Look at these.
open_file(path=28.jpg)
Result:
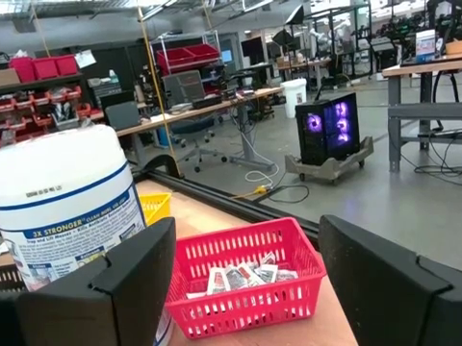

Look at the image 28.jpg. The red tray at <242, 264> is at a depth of 35 centimeters.
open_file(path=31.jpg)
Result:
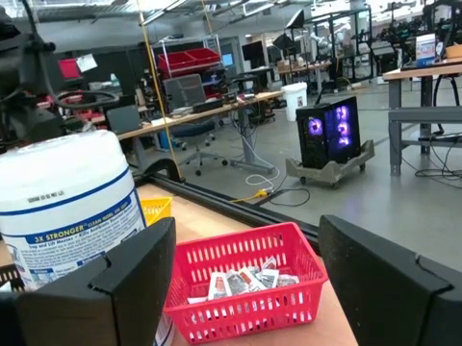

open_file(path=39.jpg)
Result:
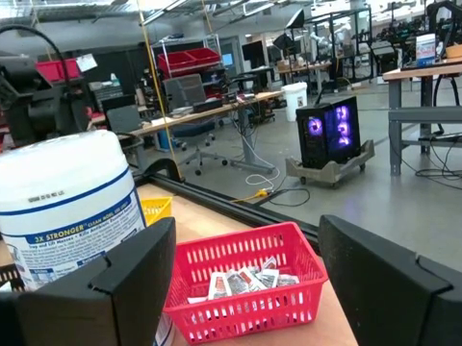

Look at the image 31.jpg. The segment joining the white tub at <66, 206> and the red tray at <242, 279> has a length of 22 centimeters.
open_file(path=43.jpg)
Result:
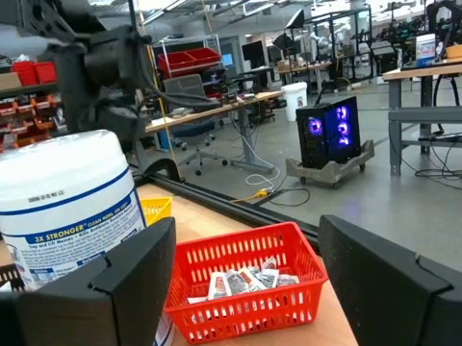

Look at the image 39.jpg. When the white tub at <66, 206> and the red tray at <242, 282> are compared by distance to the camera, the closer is the white tub.
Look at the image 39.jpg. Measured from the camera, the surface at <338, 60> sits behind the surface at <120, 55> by 89 centimeters.
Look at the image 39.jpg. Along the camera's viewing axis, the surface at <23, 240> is 17 centimeters out.
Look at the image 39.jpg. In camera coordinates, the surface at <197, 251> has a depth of 37 centimeters.
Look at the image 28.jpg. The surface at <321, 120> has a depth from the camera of 228 centimeters.
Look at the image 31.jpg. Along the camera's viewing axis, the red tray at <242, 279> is 33 centimeters out.
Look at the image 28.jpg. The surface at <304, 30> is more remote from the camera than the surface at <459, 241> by 316 centimeters.
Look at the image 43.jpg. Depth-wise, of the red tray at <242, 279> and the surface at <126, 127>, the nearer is the red tray at <242, 279>.
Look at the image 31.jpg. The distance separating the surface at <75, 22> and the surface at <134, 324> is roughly 495 centimeters.
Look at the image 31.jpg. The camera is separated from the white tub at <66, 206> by 17 centimeters.
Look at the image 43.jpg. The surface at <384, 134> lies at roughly 305 centimeters from the camera.
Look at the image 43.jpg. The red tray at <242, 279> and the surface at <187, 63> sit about 337 centimeters from each other.
